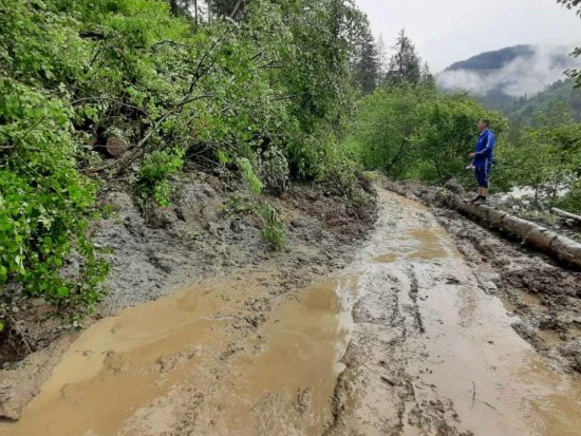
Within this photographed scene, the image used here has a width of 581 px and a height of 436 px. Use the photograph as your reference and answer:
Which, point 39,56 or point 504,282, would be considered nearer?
point 39,56

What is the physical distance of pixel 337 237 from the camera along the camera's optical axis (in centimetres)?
766

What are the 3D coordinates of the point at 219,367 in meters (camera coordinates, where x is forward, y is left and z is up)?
(3.10, 0.63, -1.31)

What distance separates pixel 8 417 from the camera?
2.36 metres

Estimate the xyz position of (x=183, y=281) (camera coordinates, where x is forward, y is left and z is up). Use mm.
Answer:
(4729, 1459, -853)

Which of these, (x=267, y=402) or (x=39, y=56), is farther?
(x=39, y=56)

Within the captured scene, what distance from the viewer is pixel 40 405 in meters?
2.51

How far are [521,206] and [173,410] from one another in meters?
13.8

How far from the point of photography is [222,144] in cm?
503

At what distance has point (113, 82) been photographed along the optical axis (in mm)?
4372

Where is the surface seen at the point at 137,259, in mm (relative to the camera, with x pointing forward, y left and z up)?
(4797, 2117, -566)

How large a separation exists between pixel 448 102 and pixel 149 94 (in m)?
20.9

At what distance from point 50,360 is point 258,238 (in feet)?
12.6

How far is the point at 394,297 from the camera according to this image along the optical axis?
16.1 feet

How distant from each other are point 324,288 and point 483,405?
250 cm

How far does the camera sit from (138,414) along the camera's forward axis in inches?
98.9

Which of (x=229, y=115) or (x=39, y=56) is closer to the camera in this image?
(x=39, y=56)

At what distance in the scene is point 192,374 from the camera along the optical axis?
2978mm

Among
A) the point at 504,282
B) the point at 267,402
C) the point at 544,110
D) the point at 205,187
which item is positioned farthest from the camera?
the point at 544,110

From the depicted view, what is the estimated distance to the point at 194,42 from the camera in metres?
4.73

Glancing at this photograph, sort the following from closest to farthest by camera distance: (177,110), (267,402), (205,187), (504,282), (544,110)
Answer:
(267,402)
(177,110)
(504,282)
(205,187)
(544,110)

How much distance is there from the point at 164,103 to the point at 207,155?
2071 mm

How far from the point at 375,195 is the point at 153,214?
376 inches
